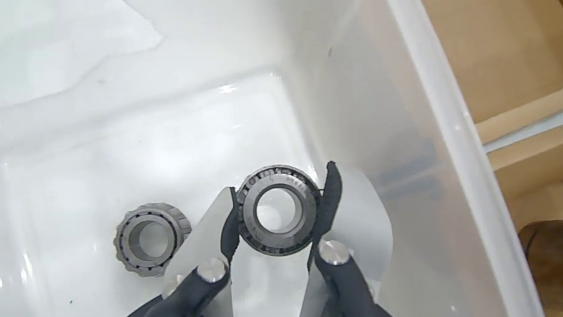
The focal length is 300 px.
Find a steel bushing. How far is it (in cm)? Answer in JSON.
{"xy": [136, 259], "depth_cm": 14.3}
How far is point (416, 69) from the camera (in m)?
0.080
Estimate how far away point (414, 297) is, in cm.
11.9
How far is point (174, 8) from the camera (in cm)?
11.2
